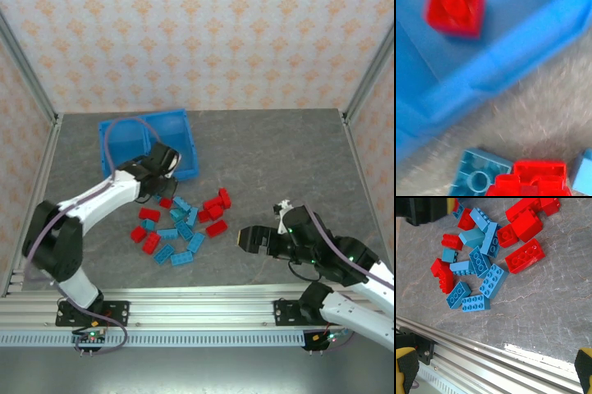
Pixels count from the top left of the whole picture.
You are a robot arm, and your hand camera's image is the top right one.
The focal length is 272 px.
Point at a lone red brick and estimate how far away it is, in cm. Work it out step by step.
Pixel: (455, 5)
Edges: (426, 3), (484, 9)
Size in pixels = sqrt((484 - 426)^2 + (9 - 3)^2) = 58 px
Physical size: about 3.7 cm
Depth = focal length * physical size / size in pixels = 272 * 3.7 / 58 = 17.4 cm
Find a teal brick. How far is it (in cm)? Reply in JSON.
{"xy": [473, 181], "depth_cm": 17.0}
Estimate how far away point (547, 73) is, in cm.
19.1
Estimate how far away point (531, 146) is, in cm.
18.9
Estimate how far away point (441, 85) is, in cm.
14.0
